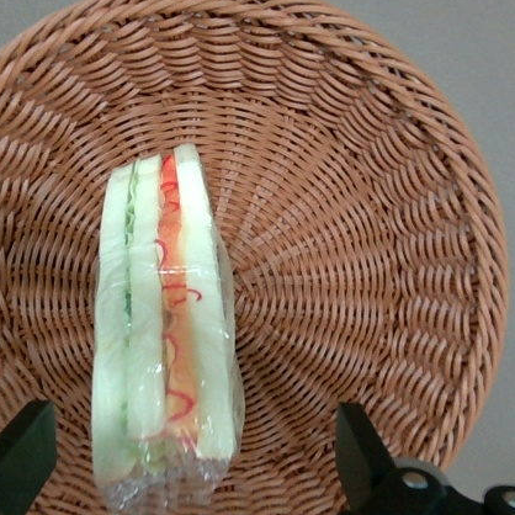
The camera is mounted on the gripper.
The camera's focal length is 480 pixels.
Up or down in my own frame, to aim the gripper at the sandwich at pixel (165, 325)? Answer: Move up.
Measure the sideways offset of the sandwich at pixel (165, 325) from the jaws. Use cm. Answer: Just about 1.3 cm to the left.
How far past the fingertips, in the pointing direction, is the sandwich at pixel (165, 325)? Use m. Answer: Roughly 0.016 m ahead of the tips.
